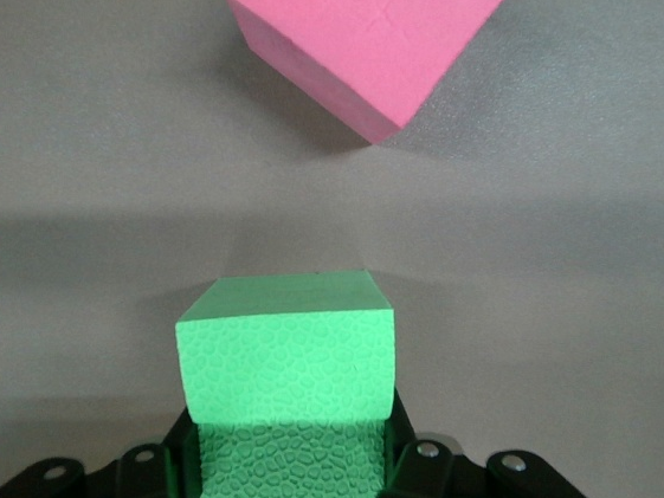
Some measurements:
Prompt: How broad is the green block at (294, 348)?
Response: Approximately 0.060 m

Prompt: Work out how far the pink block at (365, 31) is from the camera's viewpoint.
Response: Approximately 0.117 m

